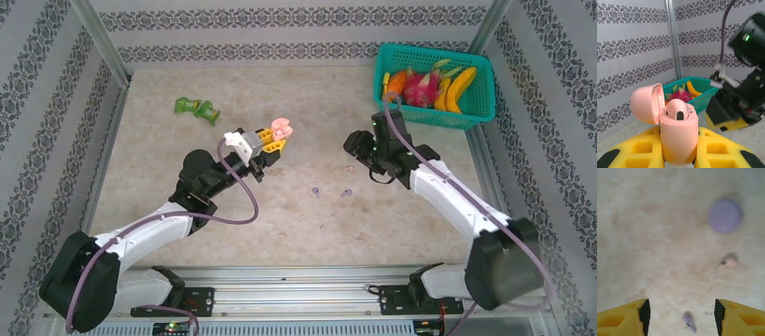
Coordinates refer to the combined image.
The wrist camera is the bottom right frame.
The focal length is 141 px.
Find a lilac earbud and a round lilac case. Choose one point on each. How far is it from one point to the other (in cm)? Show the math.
Lilac earbud: at (688, 321), depth ≈ 24.4 cm
Round lilac case: at (725, 216), depth ≈ 19.7 cm
Gap in the image plane ≈ 17.9 cm
Depth gap = 24.4 - 19.7 = 4.7 cm
Total distance = sqrt(gap in the image plane^2 + depth gap^2) = sqrt(17.9^2 + 4.7^2) = 18.5 cm
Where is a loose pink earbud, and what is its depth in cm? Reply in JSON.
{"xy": [728, 261], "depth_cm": 21.3}
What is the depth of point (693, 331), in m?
0.240
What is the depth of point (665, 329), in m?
0.279
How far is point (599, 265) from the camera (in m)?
0.425
